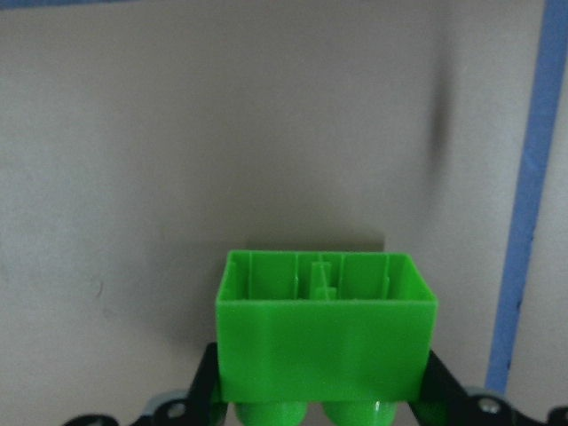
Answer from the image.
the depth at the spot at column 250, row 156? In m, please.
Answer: 0.143 m or so.
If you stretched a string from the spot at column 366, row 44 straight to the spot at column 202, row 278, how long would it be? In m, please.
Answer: Close to 0.101 m.
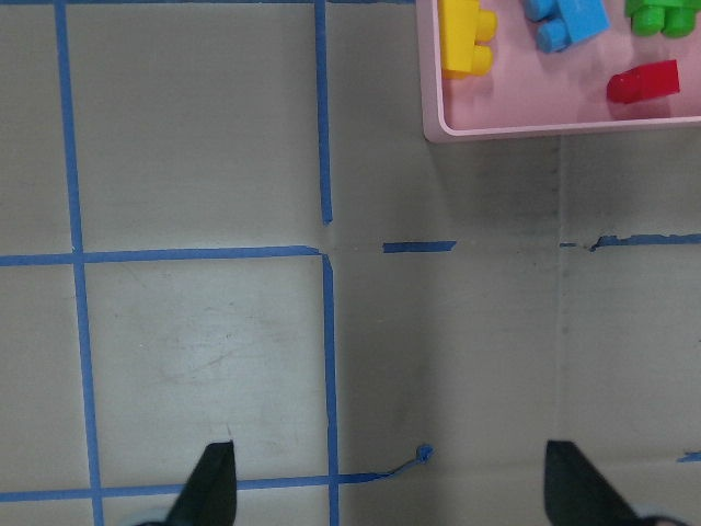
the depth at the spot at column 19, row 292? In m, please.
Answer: 0.494 m or so.
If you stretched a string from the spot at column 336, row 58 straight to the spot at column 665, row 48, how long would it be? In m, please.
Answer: Close to 0.326 m.
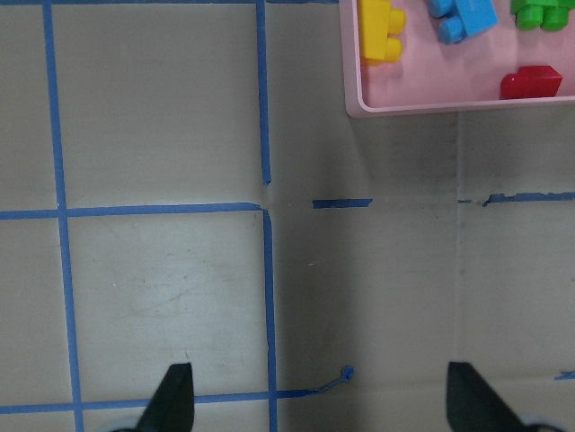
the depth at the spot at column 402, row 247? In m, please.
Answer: 0.527 m or so.
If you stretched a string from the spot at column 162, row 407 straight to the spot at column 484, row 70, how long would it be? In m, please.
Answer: Close to 0.524 m.
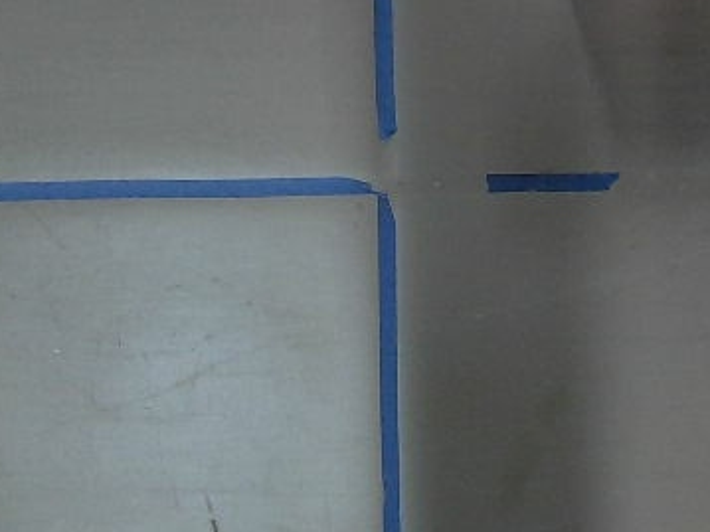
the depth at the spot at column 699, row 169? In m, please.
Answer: 0.505 m or so.
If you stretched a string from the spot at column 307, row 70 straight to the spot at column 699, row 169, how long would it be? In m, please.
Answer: Close to 0.224 m.
